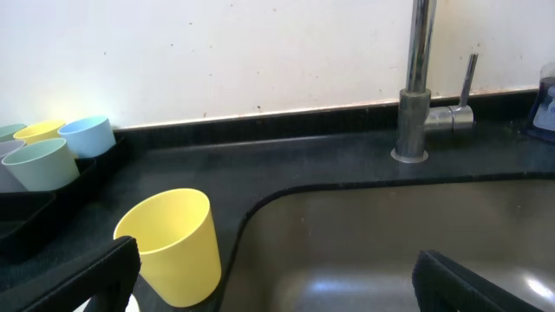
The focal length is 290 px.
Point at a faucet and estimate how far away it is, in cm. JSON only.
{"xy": [421, 120], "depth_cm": 37.1}
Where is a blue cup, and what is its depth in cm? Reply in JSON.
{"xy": [88, 133], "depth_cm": 45.9}
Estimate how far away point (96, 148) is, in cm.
47.5
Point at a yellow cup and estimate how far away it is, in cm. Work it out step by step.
Location: (168, 222)
Edge pixels: (147, 199), (213, 289)
Span in pixels = √((213 - 147)² + (289 - 199)²) = 112 px
Physical span ≈ 10.1 cm
Depth = focal length × physical span / span in pixels = 290 × 10.1 / 112 = 26.2 cm
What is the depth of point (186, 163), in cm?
48.9
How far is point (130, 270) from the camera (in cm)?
9.1
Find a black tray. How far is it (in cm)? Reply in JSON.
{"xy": [37, 212], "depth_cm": 34.3}
